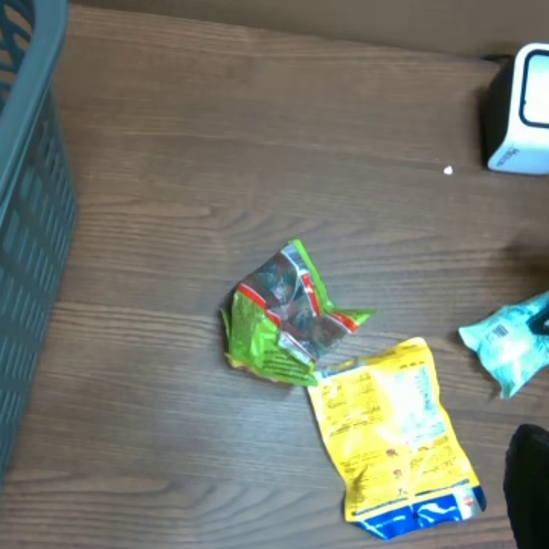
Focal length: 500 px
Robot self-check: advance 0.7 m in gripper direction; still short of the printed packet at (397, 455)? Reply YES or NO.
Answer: NO.
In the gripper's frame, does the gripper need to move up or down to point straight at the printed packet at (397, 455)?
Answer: down
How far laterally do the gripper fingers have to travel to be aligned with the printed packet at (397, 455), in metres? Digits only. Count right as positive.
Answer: 0.153
